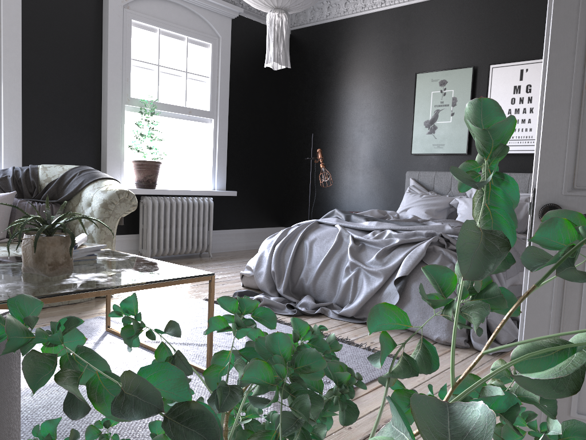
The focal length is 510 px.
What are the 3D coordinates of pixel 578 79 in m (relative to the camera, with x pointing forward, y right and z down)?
(1.73, 0.97, -0.51)

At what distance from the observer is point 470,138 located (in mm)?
6345

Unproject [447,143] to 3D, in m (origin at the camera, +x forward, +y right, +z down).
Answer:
(6.50, 1.97, -1.11)

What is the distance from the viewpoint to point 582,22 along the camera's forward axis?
5.60 ft

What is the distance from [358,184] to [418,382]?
4.93 meters

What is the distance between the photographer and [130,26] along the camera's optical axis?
19.7 ft

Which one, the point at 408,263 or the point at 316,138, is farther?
the point at 316,138

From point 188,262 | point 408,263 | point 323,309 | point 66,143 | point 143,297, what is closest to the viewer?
point 408,263

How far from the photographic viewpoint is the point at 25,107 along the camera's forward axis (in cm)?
533

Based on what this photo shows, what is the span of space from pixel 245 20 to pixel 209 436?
25.9 ft

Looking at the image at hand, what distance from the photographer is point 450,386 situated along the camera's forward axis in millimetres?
2757

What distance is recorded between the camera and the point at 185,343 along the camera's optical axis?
3230mm

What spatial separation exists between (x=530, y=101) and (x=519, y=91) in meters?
0.19

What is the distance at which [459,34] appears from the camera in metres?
6.39

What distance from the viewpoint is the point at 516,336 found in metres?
3.66

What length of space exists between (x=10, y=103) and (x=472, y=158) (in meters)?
5.24

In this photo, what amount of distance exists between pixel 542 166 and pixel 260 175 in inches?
252

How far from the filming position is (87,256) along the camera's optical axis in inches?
115

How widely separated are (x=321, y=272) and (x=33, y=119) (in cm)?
354

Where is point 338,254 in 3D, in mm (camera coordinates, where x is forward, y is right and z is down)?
(4345, 390, 210)

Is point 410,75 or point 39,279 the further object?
point 410,75

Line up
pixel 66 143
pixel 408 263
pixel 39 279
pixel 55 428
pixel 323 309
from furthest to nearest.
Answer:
pixel 66 143 → pixel 323 309 → pixel 408 263 → pixel 39 279 → pixel 55 428

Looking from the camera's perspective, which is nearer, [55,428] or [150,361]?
[55,428]
